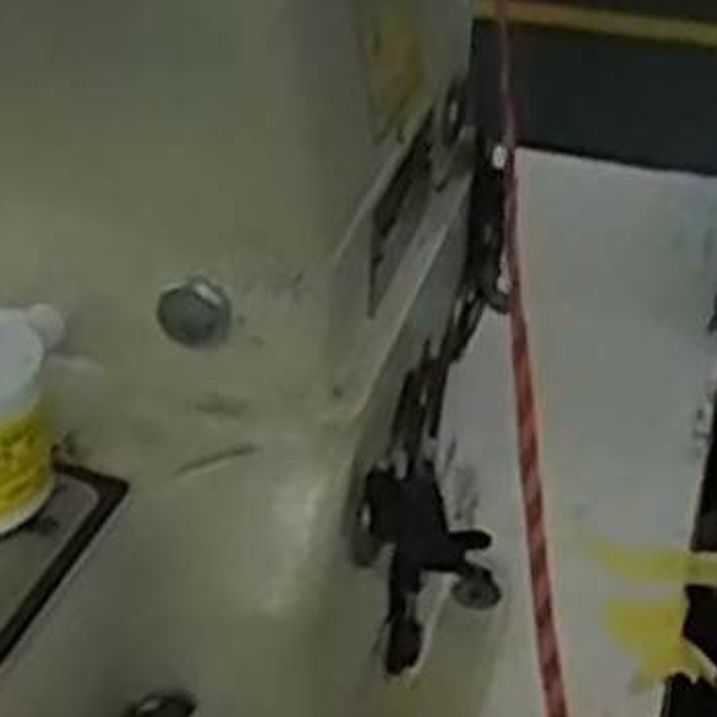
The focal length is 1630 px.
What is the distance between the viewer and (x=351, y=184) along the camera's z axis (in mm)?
333

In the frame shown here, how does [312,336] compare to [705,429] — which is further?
[705,429]

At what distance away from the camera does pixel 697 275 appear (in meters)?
0.69

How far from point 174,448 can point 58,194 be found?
0.180 ft

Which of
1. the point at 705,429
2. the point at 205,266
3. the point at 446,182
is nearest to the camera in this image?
the point at 205,266

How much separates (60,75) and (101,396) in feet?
0.21

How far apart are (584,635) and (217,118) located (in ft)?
0.87

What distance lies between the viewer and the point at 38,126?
32.3 centimetres

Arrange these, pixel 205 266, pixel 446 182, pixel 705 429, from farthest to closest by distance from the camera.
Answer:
pixel 705 429, pixel 446 182, pixel 205 266

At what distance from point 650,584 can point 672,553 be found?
0.02 m

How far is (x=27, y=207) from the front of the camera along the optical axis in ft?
1.09

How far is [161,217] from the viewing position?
32.3 centimetres

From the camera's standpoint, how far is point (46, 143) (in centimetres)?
32.4

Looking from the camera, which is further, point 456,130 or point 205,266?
point 456,130

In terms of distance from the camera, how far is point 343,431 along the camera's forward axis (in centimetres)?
33.3

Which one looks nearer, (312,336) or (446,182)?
(312,336)

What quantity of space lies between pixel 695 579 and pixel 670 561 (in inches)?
0.44

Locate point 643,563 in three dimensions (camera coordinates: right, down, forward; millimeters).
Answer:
(96, 69, 542)

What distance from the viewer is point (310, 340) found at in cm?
33.1

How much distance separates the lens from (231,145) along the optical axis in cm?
31.1

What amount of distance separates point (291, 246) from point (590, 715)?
22.2 centimetres

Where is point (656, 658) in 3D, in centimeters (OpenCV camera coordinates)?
(9.4, 9.5, 50.8)

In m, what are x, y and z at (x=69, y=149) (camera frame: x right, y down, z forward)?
(-0.055, -0.040, 0.323)
